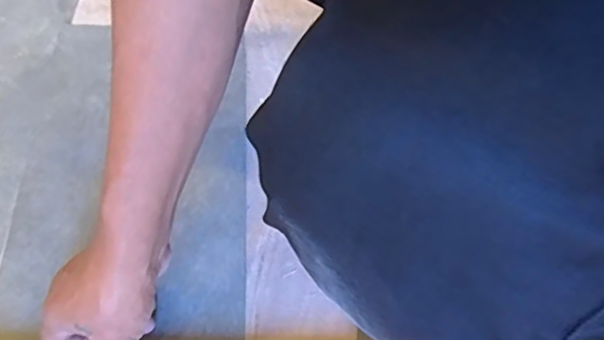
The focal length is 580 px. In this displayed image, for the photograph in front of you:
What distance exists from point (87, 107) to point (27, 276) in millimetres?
191

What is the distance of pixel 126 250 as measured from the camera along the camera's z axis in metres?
0.352

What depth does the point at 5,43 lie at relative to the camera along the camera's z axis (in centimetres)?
64.2

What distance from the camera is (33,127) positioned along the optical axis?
1.859ft

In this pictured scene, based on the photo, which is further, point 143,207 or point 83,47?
point 83,47

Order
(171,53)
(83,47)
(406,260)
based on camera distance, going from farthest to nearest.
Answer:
(83,47), (171,53), (406,260)

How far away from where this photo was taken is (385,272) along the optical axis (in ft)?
0.476

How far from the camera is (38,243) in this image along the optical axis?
19.29 inches

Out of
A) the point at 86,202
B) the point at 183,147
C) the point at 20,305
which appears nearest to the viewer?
the point at 183,147

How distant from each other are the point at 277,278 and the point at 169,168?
0.183m

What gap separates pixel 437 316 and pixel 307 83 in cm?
6.7

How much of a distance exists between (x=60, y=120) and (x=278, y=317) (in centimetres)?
29.8

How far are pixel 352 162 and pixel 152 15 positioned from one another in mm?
207

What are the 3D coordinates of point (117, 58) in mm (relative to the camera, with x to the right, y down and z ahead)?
(-104, -62, 322)

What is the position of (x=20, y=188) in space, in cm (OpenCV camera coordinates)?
(-26.4, 1.7, 52.0)

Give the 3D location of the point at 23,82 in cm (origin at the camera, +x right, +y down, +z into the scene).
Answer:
(-30.1, -9.5, 60.8)

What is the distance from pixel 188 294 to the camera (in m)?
0.473

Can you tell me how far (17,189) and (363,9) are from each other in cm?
47.0

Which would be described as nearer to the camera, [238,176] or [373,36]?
[373,36]

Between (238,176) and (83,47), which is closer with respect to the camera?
(238,176)

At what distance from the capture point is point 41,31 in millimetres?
662

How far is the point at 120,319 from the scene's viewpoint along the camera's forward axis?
365 millimetres

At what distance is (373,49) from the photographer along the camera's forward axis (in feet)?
0.465
